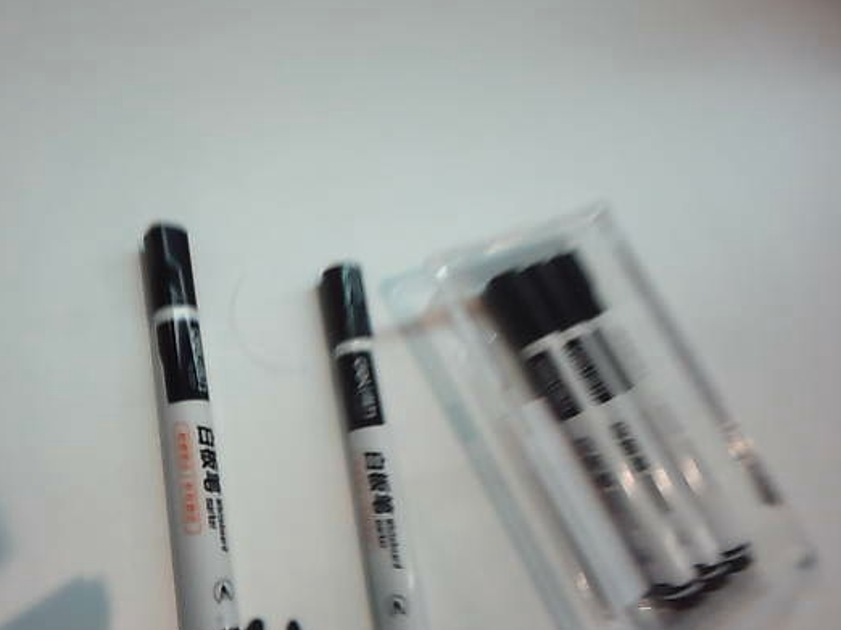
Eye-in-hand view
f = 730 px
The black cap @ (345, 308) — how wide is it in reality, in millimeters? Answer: Maybe 15 mm.
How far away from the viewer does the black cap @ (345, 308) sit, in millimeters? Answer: 265 mm, roughly.
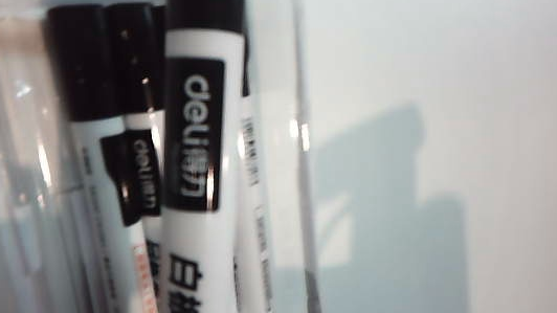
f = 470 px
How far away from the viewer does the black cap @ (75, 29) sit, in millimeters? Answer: 125 mm, roughly.
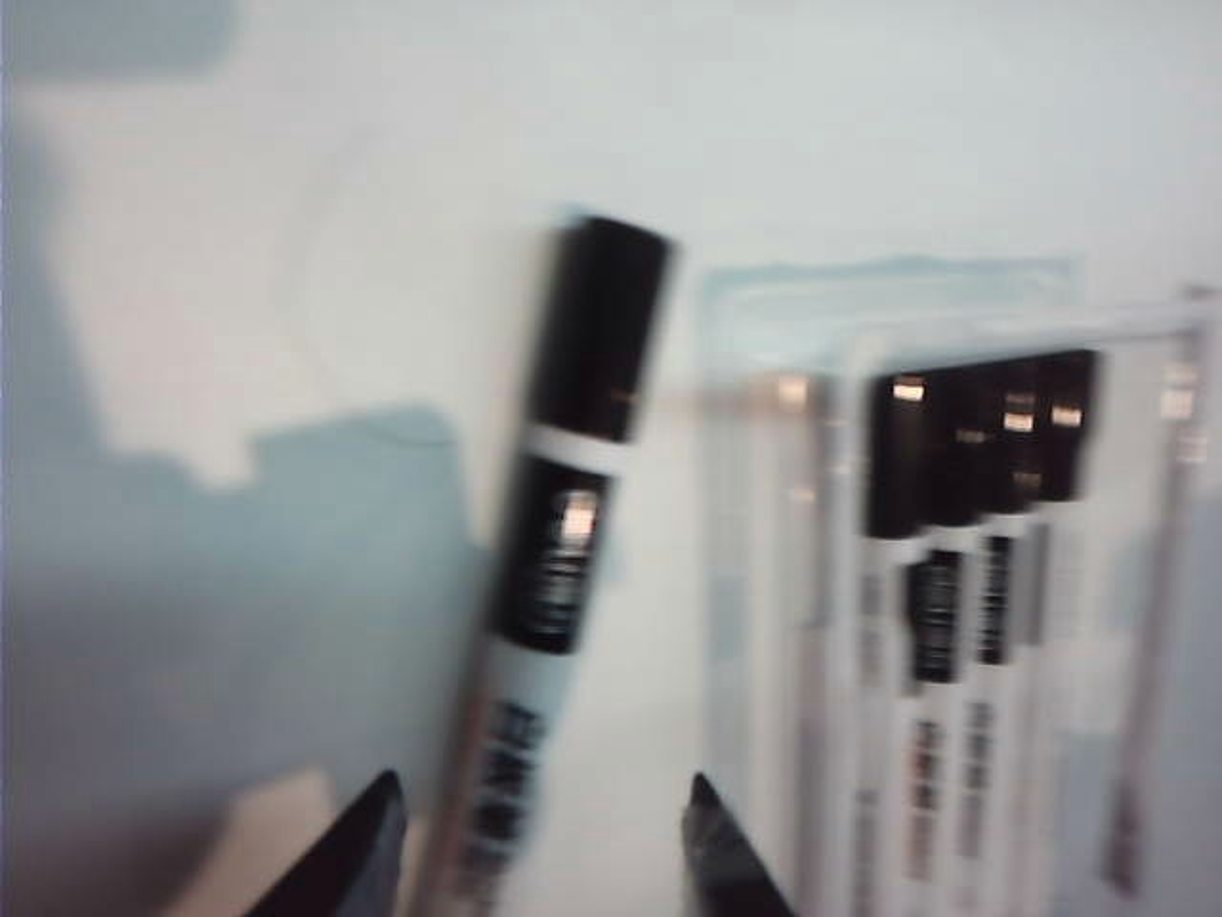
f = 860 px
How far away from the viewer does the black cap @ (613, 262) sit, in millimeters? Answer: 120 mm, roughly.
